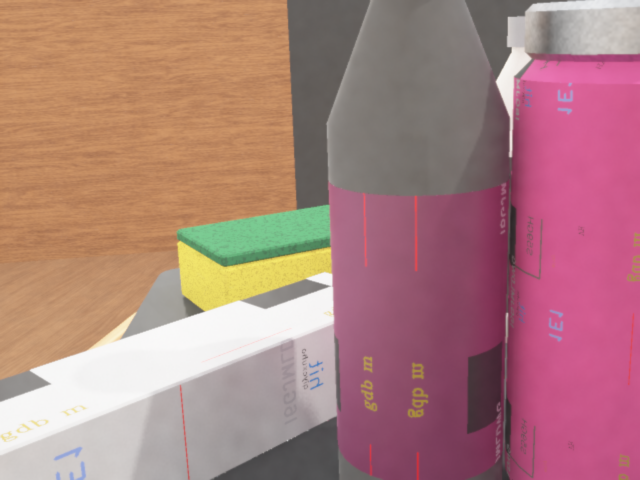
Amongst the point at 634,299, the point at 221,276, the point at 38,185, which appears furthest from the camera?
the point at 38,185

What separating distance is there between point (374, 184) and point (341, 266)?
0.030m

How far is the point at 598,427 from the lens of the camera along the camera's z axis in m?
0.220

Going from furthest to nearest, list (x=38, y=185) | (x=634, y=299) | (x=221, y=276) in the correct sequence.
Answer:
(x=38, y=185) → (x=221, y=276) → (x=634, y=299)

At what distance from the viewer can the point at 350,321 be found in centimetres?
23.6

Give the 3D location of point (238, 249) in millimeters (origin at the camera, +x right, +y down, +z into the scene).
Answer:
(-41, 5, 405)

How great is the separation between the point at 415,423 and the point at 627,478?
2.34 inches

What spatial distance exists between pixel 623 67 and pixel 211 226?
11.50 inches

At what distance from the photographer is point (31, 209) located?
3610mm

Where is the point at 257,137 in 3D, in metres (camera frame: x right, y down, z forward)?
(-0.286, -0.469, 3.669)

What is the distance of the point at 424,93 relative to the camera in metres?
0.211

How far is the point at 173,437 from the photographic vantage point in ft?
0.842

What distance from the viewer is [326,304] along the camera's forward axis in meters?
0.320

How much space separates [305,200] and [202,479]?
1.818 feet

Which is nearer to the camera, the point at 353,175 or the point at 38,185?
the point at 353,175

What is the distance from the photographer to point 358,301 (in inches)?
9.09

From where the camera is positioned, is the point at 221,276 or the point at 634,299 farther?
the point at 221,276

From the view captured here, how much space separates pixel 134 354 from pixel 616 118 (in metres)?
0.174

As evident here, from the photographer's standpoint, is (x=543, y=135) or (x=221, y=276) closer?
(x=543, y=135)

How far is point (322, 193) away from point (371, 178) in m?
0.586

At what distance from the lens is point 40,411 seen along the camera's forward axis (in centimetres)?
23.9

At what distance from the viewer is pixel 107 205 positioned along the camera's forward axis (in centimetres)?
365.3

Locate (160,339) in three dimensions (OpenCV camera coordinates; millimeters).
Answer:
(-58, 36, 291)
